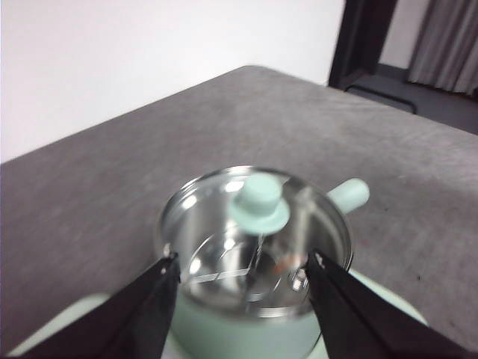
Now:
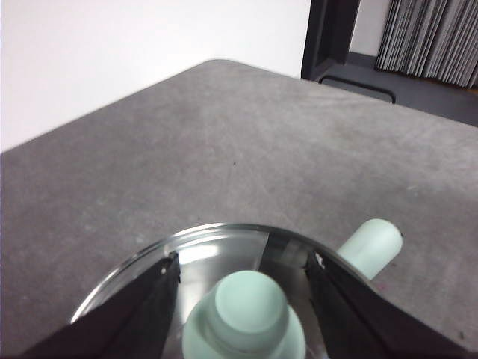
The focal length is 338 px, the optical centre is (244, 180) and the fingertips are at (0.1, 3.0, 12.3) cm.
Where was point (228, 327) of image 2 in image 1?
[253, 196]
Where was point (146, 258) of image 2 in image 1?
[206, 182]
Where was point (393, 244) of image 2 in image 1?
[362, 194]
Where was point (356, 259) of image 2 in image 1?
[335, 200]
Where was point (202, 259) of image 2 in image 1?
[237, 189]
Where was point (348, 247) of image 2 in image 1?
[331, 192]
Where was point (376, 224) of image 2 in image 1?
[353, 182]
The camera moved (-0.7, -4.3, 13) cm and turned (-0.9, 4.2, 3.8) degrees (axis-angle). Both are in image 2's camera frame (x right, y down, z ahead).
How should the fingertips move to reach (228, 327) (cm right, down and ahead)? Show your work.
Match in image 1: (253, 196)
Lens distortion: small
Without the rotation = (253, 196) rotated by (0.9, -4.2, -3.8) degrees = (229, 191)
Parallax in y = 191 - 327 = -136 px
Pixels from centre = 191 - 180 = 11 px
Depth = (focal length * move down - pixels from centre * move ahead) / parallax = (338 * (-4.3) - 11 * 13) / (-136) = (-1453.4 - 143) / (-136) = -1596.4 / (-136) = 11.7 cm
Right of the camera = (x - centre x) * depth / focal length = (228 - 244) * 11.7 / 338 = -0.6 cm
Down from the camera = (y - centre y) * depth / focal length = (327 - 180) * 11.7 / 338 = 5.1 cm
Offset = (right, down, depth) - fingertips = (-0.6, 5.1, 11.7) - (0.1, 3.0, 12.3) = (-0.7, 2.1, -0.6) cm
Between the fingers? maybe
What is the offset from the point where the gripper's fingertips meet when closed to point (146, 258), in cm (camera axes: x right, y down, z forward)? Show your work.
Match in image 1: (206, 182)
Lens distortion: small
Without the rotation = (206, 182) rotated by (0.9, -4.2, -3.8) degrees = (181, 180)
Parallax in y = 180 - 258 = -78 px
Pixels from centre = 180 - 180 = 0 px
Depth = (focal length * move down - pixels from centre * move ahead) / parallax = (338 * (-4.3) - 0 * 13) / (-78) = (-1453.4 - 0) / (-78) = -1453.4 / (-78) = 18.6 cm
Right of the camera = (x - centre x) * depth / focal length = (146 - 244) * 18.6 / 338 = -5.4 cm
Down from the camera = (y - centre y) * depth / focal length = (258 - 180) * 18.6 / 338 = 4.3 cm
Offset = (right, down, depth) - fingertips = (-5.4, 4.3, 18.6) - (0.1, 3.0, 12.3) = (-5.5, 1.3, 6.3) cm
Between the fingers? no
